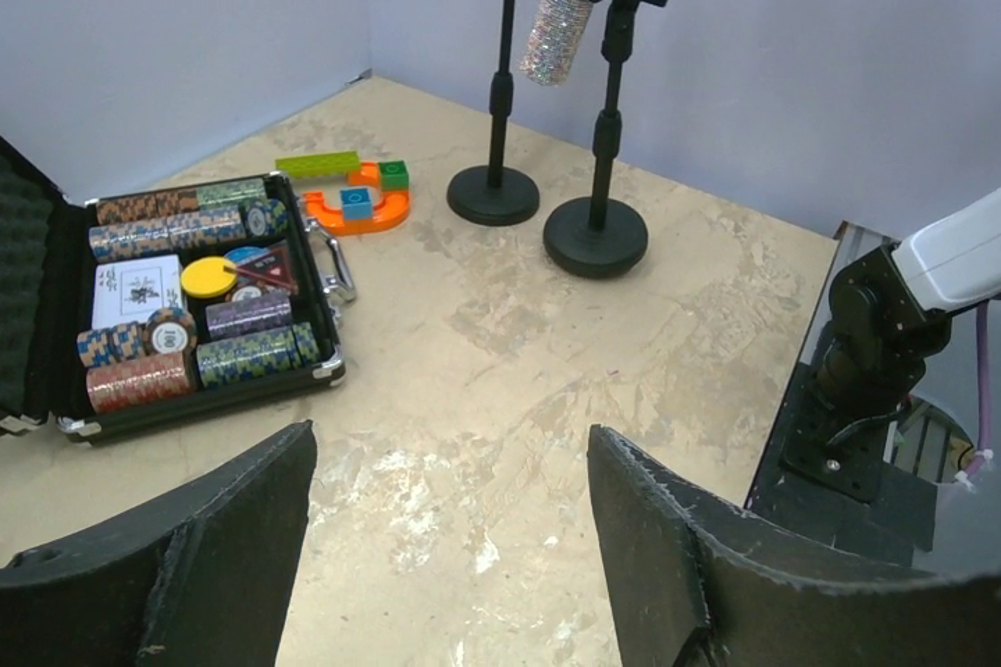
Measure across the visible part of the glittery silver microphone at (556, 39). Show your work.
Real size ≈ 3.8 cm
Edges: (532, 30), (577, 47)
Apparent size = √((577 - 532)² + (47 - 30)²) = 48 px
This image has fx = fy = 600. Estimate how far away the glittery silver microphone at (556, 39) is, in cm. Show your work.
Distance from the camera = focal length × real size / apparent size = 600 × 3.8 / 48 = 47.5 cm
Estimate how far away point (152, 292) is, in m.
0.529
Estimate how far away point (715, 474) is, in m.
0.468
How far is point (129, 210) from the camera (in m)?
0.583
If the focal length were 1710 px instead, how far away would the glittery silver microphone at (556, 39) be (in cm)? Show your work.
Distance from the camera = focal length × real size / apparent size = 1710 × 3.8 / 48 = 135.4 cm
